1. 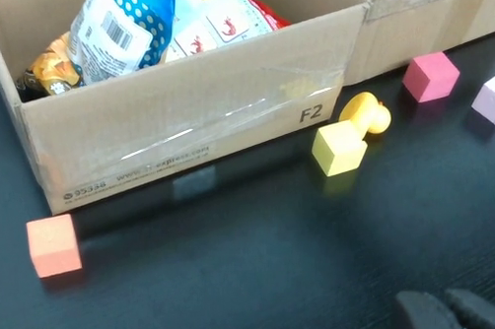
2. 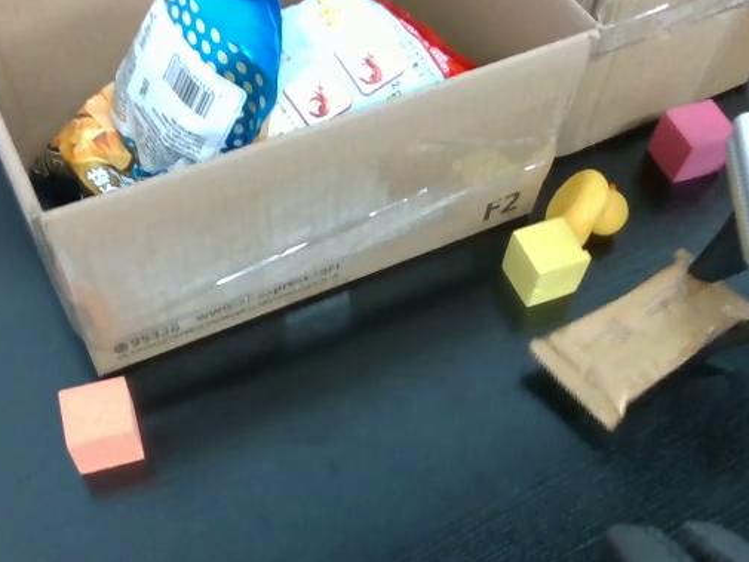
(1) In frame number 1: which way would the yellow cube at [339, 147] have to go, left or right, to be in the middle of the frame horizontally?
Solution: Left.
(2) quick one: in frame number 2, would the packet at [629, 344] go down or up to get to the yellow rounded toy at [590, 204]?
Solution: Up.
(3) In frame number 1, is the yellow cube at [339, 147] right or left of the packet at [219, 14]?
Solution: Right.
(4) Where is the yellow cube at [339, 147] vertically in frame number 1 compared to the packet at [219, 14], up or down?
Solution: Down.
